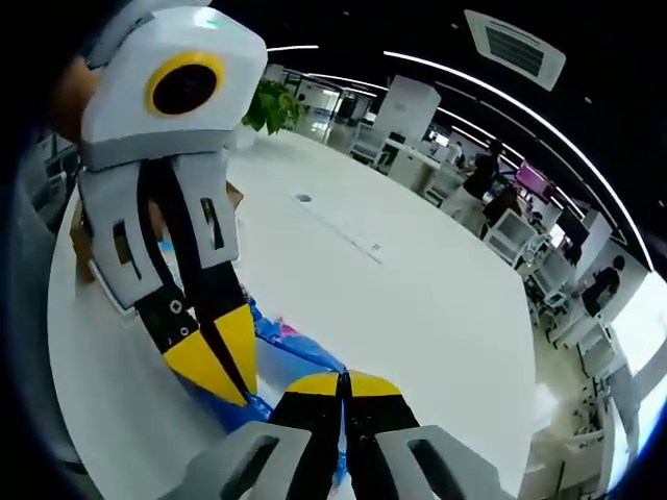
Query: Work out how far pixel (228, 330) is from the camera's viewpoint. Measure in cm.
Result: 8.9
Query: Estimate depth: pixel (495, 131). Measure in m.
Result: 4.046
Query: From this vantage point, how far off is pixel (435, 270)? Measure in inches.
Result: 18.3
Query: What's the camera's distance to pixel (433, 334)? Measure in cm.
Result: 31.7
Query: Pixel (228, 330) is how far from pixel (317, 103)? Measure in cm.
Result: 676.6
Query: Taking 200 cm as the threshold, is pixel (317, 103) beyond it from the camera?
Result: Yes.
